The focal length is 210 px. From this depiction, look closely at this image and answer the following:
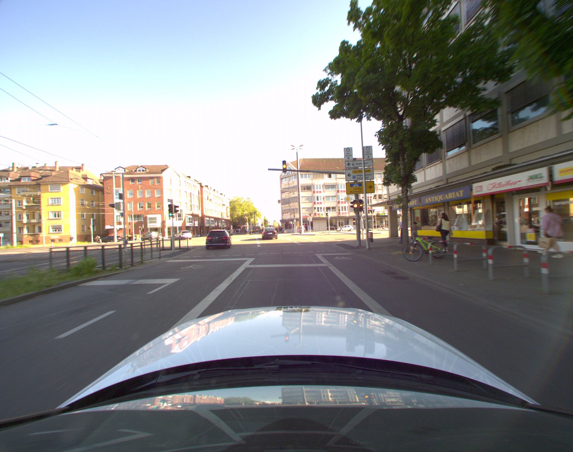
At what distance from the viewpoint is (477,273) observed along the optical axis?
217 inches

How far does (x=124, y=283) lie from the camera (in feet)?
19.2

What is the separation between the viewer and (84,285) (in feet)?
18.5

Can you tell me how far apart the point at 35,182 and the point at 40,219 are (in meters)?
9.51

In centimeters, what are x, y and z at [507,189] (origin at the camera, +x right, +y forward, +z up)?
(788, 777, 126)

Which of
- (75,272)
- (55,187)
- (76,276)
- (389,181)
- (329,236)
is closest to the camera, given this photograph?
(76,276)

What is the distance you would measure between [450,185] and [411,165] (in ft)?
7.06

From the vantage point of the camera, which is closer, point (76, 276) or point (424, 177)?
point (76, 276)

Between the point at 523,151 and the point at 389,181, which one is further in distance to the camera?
the point at 389,181

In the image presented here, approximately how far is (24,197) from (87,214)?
11.7 meters

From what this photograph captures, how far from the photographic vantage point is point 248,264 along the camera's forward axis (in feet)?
27.9

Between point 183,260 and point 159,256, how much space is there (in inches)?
74.8

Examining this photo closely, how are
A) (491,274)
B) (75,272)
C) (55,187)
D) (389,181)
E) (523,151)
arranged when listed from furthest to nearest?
(55,187)
(389,181)
(523,151)
(75,272)
(491,274)

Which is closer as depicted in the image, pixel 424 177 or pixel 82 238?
pixel 424 177

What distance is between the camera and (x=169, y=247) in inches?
665

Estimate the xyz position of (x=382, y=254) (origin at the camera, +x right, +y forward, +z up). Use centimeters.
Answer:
(425, 989, -136)

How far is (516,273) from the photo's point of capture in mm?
5318

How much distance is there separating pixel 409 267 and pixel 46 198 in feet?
253

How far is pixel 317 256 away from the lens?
10.4 meters

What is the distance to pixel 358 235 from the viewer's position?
26014 mm

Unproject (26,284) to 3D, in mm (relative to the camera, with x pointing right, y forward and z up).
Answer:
(-6751, 5487, -1521)

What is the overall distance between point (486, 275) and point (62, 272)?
44.1 feet

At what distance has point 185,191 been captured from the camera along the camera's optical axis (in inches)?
2411
